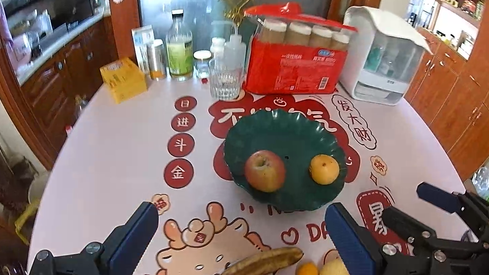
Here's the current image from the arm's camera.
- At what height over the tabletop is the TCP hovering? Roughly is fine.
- 19cm.
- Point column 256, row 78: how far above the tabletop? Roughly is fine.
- 5cm.
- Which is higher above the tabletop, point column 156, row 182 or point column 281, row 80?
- Point column 281, row 80.
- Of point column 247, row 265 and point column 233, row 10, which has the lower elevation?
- Point column 247, row 265.
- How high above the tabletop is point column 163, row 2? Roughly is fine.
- 21cm.
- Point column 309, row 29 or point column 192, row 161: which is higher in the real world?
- Point column 309, row 29.
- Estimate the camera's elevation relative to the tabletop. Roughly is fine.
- 31cm.
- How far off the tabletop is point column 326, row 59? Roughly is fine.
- 12cm.
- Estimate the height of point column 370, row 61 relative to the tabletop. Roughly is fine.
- 14cm.
